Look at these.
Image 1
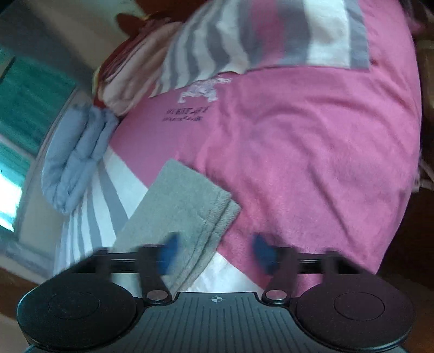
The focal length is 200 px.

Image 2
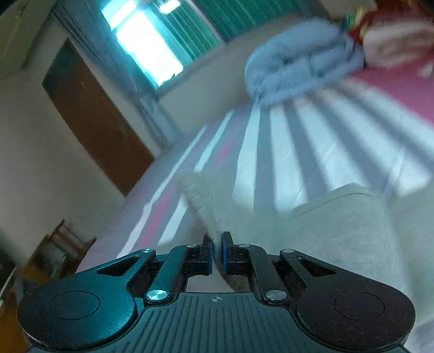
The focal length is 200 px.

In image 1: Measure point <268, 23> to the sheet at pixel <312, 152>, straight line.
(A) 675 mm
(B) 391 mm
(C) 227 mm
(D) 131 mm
C

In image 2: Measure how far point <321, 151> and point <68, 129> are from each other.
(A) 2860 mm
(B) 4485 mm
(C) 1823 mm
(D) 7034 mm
A

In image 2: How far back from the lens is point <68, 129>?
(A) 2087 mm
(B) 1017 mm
A

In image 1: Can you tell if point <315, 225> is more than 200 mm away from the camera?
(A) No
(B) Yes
A

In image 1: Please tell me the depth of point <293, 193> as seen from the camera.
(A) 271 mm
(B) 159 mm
B

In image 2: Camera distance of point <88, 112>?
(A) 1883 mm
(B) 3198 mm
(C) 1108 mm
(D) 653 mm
A

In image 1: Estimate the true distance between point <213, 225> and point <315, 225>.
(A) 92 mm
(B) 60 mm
A

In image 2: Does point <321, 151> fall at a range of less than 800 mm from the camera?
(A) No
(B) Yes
B

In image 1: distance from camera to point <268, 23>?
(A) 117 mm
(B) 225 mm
B

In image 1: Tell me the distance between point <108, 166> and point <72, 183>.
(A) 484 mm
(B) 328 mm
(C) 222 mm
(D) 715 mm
B

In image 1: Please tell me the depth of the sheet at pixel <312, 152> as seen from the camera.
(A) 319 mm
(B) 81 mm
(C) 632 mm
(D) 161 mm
D

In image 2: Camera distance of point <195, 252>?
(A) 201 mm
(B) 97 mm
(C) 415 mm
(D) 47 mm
B

